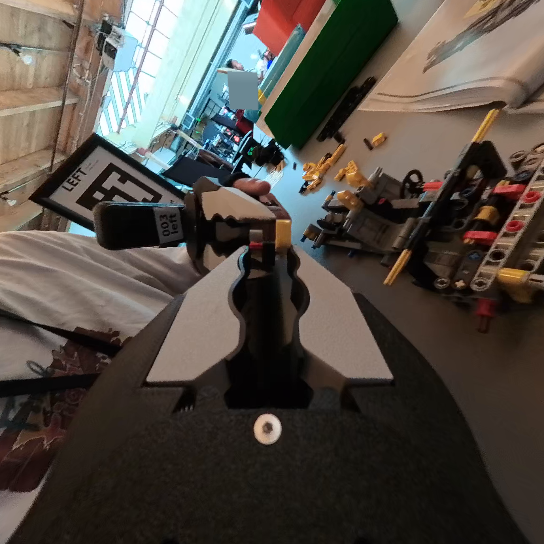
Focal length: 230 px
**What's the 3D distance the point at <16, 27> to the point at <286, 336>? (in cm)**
504.4 centimeters

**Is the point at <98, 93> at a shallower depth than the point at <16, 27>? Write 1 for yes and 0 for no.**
0

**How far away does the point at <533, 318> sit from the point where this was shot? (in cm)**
10.9 centimeters

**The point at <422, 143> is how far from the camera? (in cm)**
22.1 centimeters

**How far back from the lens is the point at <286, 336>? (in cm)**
24.9 centimeters

